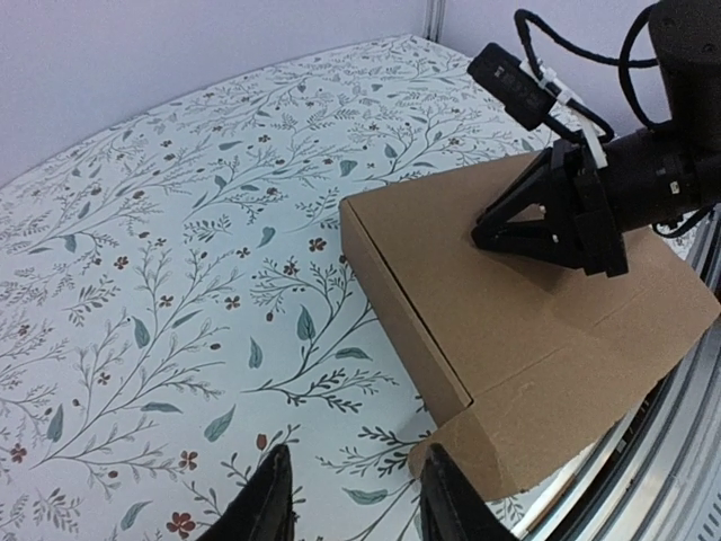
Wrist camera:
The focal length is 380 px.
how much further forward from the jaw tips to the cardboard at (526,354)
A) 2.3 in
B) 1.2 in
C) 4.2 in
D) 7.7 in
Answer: C
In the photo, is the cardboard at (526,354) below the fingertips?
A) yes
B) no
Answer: B
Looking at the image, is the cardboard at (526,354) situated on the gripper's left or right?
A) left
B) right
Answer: B
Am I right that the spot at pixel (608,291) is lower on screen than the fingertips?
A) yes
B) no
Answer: B
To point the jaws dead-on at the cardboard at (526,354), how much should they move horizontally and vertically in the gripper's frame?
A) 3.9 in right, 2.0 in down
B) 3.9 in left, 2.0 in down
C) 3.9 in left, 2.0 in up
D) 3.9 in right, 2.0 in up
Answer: A
